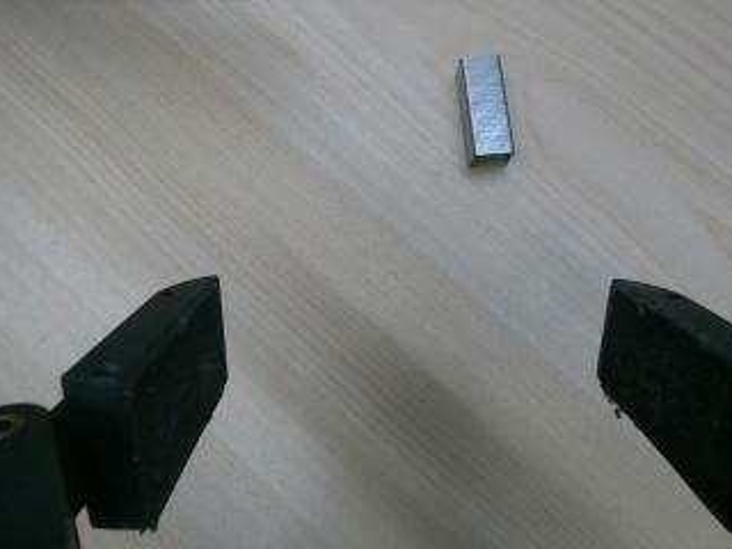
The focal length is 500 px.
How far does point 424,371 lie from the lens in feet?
0.483

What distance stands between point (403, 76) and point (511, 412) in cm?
11.3

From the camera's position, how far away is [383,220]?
0.157 meters

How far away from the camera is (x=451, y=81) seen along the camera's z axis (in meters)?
0.167

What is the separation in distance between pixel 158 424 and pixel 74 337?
0.322ft

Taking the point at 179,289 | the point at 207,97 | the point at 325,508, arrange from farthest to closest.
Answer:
the point at 207,97 > the point at 325,508 > the point at 179,289

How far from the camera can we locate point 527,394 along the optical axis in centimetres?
14.6

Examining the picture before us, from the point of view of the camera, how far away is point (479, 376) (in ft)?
0.482

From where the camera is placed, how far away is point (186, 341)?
79 mm

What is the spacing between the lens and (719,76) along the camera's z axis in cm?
16.7

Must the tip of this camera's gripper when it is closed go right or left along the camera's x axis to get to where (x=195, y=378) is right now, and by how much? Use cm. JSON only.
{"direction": "left", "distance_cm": 3.8}

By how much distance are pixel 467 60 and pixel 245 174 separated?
0.261 feet

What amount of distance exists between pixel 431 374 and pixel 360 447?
2.9 cm

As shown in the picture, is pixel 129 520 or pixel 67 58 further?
pixel 67 58

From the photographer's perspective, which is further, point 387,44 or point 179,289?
point 387,44

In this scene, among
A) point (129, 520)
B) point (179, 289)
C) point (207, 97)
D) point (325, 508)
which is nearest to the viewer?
point (129, 520)

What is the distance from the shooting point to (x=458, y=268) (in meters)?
0.153

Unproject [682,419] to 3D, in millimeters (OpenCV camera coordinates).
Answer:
(49, 22, 75)

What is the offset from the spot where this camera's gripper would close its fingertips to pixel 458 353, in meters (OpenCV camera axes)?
(0.018, 0.017, 0.036)

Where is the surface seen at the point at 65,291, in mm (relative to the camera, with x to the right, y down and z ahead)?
(-92, 5, 152)

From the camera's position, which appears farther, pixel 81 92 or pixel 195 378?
pixel 81 92

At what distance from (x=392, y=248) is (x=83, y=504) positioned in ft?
0.350

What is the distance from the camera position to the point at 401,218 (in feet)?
0.514

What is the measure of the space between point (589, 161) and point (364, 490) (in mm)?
124

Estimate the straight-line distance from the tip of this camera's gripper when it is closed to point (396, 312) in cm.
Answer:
3.9

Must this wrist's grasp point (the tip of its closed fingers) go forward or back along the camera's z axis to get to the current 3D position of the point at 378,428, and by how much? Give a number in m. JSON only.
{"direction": "forward", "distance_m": 0.032}

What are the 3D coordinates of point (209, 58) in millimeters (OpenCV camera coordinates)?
(-53, -73, 168)
